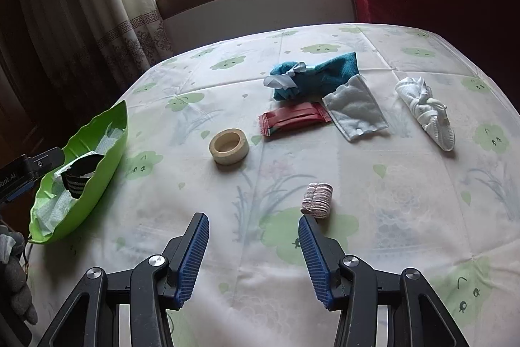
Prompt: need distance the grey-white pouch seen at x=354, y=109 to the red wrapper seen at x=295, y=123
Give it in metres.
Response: approximately 0.059 metres

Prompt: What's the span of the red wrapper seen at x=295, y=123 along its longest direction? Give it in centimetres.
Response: approximately 6.8 centimetres

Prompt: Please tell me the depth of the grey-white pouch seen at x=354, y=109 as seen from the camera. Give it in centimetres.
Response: approximately 18.9 centimetres

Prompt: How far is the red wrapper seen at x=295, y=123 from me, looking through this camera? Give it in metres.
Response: approximately 0.206 metres

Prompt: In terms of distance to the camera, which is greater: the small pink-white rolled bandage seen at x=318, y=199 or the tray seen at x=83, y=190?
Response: the tray

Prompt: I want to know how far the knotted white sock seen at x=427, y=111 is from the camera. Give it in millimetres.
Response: approximately 152 millimetres

